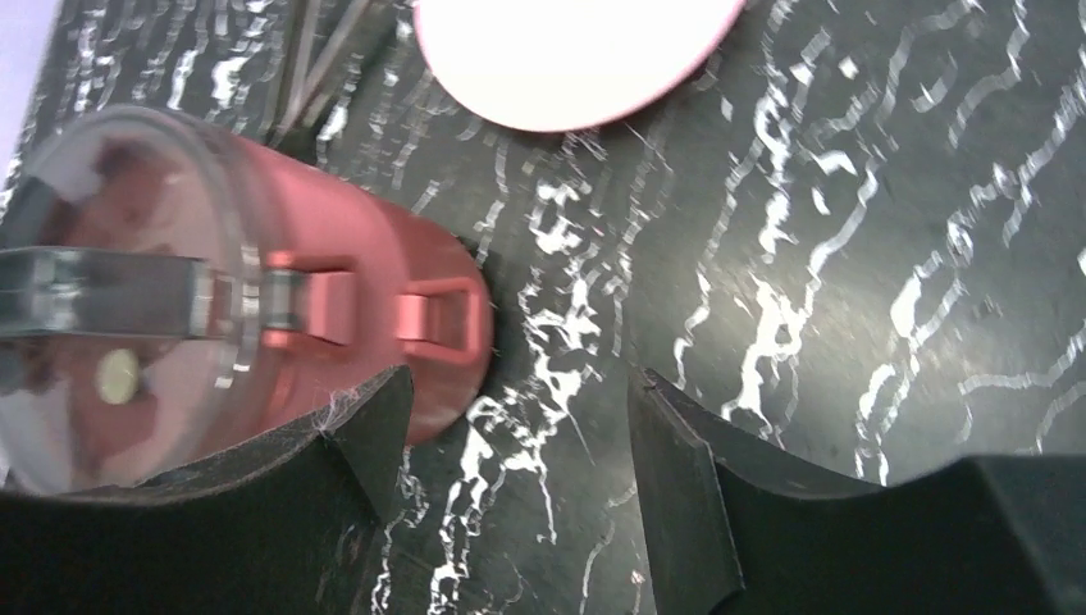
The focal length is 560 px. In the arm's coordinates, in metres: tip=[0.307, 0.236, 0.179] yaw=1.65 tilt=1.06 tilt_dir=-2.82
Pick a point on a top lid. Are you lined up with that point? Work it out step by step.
Top lid: pixel (126, 314)
Going straight down, the gripper lands at: (645, 383)
Offset right in the picture ≈ -0.111 m
Offset up in the picture ≈ 0.020 m
Picture right, in the arm's axes = (cos(yaw), sin(yaw)) = (cos(1.65), sin(1.65)) = (-0.079, 0.997)
Picture up, in the arm's axes = (-sin(yaw), cos(yaw)) = (-0.997, -0.079)
Move = offset right × picture right + offset up × picture up = -0.111 × (-0.079, 0.997) + 0.020 × (-0.997, -0.079) = (-0.011, -0.112) m
Target = tip + move = (0.307, 0.236) + (-0.011, -0.112) = (0.296, 0.124) m
Length of the move = √((-0.011)² + (-0.112)²) = 0.113 m
Lined up (within 0.02 m)? 0.113 ≥ 0.02, so no
